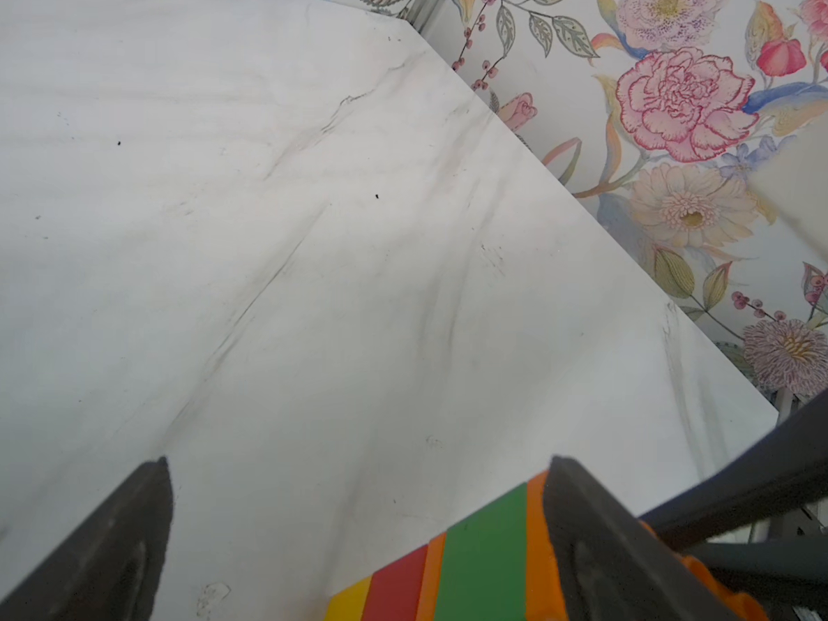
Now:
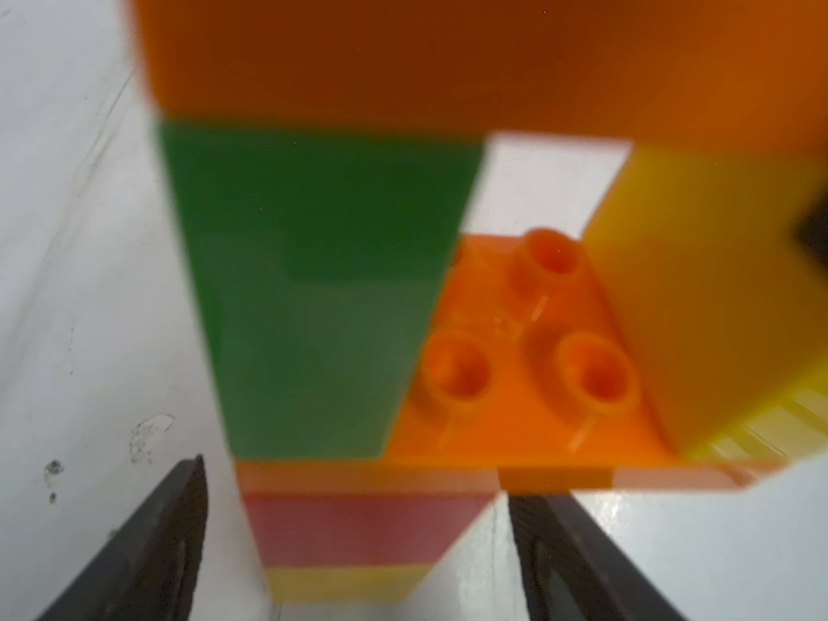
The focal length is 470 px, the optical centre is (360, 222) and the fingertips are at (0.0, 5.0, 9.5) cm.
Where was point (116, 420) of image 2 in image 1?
[192, 574]
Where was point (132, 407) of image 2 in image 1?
[204, 566]
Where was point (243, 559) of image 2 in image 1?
out of view
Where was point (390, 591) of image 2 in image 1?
out of view
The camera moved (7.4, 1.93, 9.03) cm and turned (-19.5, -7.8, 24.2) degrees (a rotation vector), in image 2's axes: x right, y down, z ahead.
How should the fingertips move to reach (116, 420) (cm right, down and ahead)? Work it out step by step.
Match in image 1: (192, 574)
Lens distortion: small
Corrected for the turn = (192, 574) rotated by (19.5, 7.8, -24.2) degrees = (380, 385)
Disparity in x = 380 - 116 = 264 px
Pixels from centre = 380 - 360 = 20 px
Depth = (focal length * move right - pixels from centre * move ahead) / disparity = (470 * 7.4 - 20 * 9.03) / 264 = (3478 - 180.6) / 264 = 3297.4 / 264 = 12.5 cm
Right of the camera: about -6.5 cm
Down from the camera: about 4.9 cm
Offset = (right, down, depth) - fingertips = (-6.5, 4.9, 12.5) - (0.0, 5.0, 9.5) = (-6.5, -0.1, 3.0) cm
Between the fingers? no
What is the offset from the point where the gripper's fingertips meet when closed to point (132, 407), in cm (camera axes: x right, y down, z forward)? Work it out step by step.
Match in image 1: (204, 566)
Lens distortion: small
Corrected for the turn = (204, 566) rotated by (19.5, 7.8, -24.2) degrees = (387, 377)
Disparity in x = 387 - 132 = 255 px
Pixels from centre = 387 - 360 = 27 px
Depth = (focal length * move right - pixels from centre * move ahead) / disparity = (470 * 7.4 - 27 * 9.03) / 255 = (3478 - 243.81) / 255 = 3234.19 / 255 = 12.7 cm
Right of the camera: about -6.2 cm
Down from the camera: about 4.7 cm
Offset = (right, down, depth) - fingertips = (-6.2, 4.7, 12.7) - (0.0, 5.0, 9.5) = (-6.2, -0.3, 3.2) cm
Between the fingers? no
